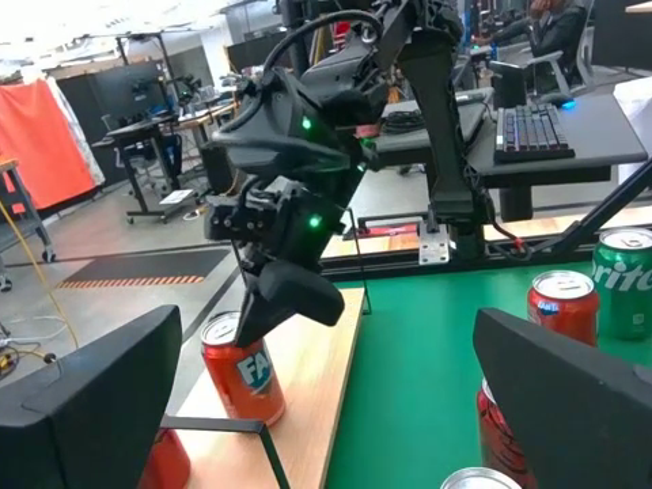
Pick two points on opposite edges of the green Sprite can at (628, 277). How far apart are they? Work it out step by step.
Physical size ~ 13.1 cm
Endpoints: (628, 228), (628, 338)
Size in pixels = 338 - 228 = 110 px
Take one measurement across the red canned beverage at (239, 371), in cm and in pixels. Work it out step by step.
Physical size ~ 6.2 cm
Endpoints: (213, 381), (269, 360)
Size in pixels = sqrt((269 - 213)**2 + (381 - 360)**2) = 60 px
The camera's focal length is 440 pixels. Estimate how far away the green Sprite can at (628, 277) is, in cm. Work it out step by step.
Distance from the camera = focal length * physical size / size in pixels = 440 * 13.1 / 110 = 52.4 cm
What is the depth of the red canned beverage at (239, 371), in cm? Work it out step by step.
Distance from the camera = focal length * physical size / size in pixels = 440 * 6.2 / 60 = 45.5 cm
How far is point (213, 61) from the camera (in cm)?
526.1
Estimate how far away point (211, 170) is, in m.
4.633
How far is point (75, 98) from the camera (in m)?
5.248
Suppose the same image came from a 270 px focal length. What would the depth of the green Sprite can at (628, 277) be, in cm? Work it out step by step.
Distance from the camera = focal length * physical size / size in pixels = 270 * 13.1 / 110 = 32.2 cm
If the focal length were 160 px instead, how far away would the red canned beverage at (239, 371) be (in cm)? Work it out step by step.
Distance from the camera = focal length * physical size / size in pixels = 160 * 6.2 / 60 = 16.5 cm
